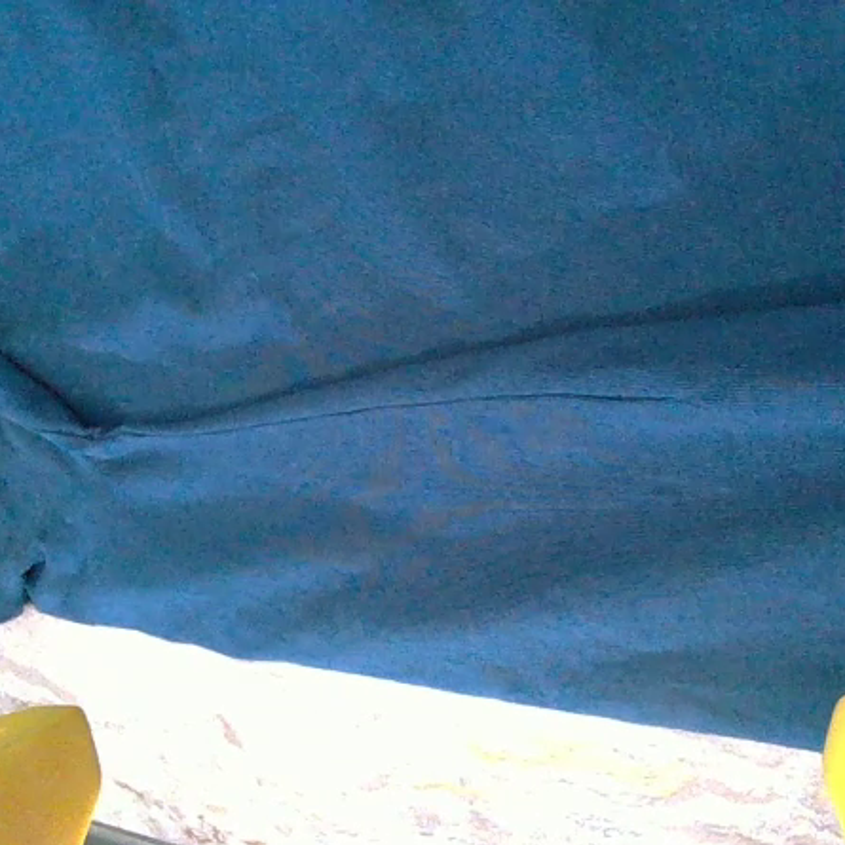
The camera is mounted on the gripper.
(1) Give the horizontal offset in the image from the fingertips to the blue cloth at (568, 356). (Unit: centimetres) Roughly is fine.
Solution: Right by 3 centimetres
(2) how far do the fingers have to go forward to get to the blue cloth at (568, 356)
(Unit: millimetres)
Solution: 113 millimetres
